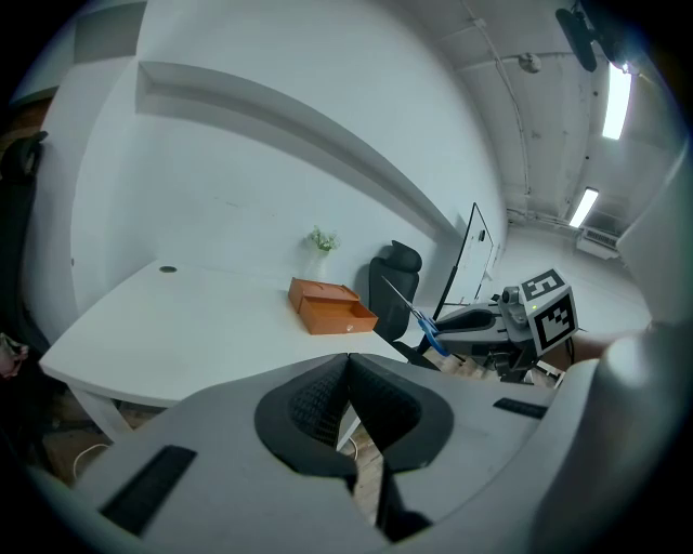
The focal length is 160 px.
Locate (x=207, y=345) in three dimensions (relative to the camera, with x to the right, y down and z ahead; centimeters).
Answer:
(-25.8, 12.7, 23.5)

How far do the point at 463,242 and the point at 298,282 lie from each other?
133.2 cm

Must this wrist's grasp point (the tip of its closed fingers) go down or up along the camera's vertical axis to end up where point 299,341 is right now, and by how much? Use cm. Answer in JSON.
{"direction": "down", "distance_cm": 10.1}

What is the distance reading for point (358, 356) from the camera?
101mm

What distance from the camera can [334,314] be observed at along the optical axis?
0.57 m

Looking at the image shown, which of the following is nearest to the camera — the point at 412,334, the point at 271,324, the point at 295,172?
the point at 271,324

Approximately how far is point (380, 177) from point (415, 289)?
83.5 cm

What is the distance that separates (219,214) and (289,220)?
0.941ft

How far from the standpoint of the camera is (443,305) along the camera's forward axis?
1.25m

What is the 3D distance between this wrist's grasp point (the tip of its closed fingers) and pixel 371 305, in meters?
0.89

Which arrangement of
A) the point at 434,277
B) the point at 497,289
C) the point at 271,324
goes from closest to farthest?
the point at 271,324
the point at 434,277
the point at 497,289

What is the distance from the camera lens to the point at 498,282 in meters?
4.15

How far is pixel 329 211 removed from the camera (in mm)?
759

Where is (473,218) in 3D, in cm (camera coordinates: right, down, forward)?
(108.1, -50.6, 114.7)

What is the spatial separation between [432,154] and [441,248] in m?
0.94

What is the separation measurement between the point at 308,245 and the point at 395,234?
620mm

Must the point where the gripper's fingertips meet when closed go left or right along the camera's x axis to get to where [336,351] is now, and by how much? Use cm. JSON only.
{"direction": "left", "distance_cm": 3.4}

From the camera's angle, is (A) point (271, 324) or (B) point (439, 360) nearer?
(A) point (271, 324)

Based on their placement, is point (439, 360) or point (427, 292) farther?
point (439, 360)

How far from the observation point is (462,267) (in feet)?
4.25

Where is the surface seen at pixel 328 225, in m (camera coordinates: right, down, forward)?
(-0.091, -0.255, 0.784)

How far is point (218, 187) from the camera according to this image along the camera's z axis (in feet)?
1.53

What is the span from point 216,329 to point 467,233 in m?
1.61

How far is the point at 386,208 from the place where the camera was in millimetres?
944

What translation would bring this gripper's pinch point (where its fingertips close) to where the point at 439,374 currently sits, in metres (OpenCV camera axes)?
(0.040, -0.002, -0.038)

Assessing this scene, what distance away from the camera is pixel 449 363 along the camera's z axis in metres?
2.07

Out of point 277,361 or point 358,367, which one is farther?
point 277,361
